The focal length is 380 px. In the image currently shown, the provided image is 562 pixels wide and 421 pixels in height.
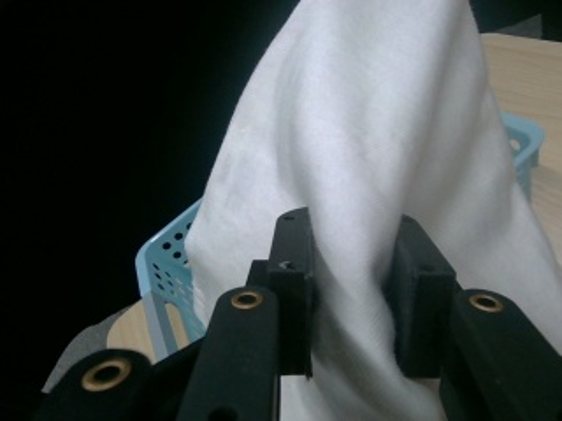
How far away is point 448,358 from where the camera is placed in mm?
67

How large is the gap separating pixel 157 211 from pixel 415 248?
1053 millimetres

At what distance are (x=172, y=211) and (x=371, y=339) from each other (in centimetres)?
105.8

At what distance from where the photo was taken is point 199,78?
90.8cm

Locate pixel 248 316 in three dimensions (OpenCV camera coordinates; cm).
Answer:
(-0.5, 1.8, 6.4)

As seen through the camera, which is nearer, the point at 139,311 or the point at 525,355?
the point at 525,355

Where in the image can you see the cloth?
(355, 167)

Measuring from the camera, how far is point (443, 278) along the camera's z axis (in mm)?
70

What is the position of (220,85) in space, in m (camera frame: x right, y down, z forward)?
(-0.147, -0.307, 0.943)

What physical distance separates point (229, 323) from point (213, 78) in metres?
0.94

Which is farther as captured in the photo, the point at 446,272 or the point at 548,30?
the point at 548,30

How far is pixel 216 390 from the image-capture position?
5.0 centimetres

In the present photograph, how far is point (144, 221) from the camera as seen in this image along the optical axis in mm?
1071

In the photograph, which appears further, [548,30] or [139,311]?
[548,30]

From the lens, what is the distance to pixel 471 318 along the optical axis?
0.198ft

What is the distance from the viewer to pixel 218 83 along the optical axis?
36.95 inches

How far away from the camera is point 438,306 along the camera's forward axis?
7.1 centimetres
